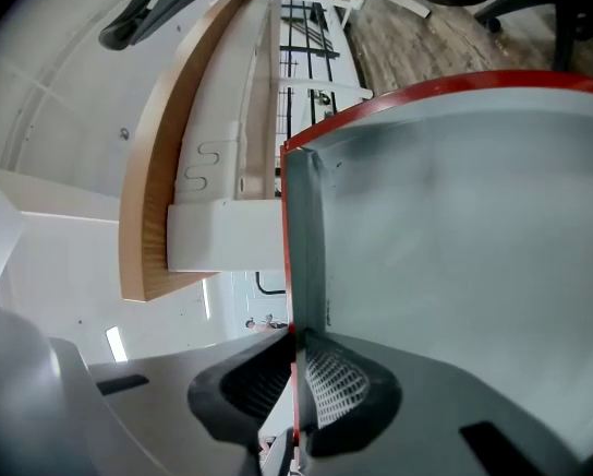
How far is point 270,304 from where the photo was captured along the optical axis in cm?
514.8

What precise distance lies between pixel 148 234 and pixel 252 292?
5.61 meters

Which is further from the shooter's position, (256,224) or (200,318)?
(200,318)

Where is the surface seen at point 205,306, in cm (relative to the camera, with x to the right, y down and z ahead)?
(-287.2, 210.8, 454.9)

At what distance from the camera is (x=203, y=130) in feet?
0.35

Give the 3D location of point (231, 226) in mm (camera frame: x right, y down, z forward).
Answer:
(-46, -8, 112)

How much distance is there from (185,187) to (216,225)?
3.6cm

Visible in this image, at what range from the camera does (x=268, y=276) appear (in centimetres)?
526.6

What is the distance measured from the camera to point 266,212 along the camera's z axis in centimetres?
11.7

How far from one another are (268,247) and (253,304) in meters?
5.67

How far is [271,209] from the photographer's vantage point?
118mm

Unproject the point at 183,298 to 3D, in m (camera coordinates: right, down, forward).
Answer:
(-3.327, 1.736, 4.111)

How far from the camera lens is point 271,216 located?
0.386ft

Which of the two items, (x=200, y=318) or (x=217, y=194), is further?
(x=200, y=318)

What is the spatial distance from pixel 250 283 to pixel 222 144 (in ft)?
18.34

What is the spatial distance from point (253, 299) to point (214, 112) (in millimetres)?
5668

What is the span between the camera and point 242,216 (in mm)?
114

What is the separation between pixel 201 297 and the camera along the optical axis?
4.74m

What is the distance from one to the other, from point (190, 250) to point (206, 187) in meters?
0.05

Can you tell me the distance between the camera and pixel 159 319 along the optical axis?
9.824 ft

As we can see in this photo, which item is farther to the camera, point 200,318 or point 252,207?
point 200,318
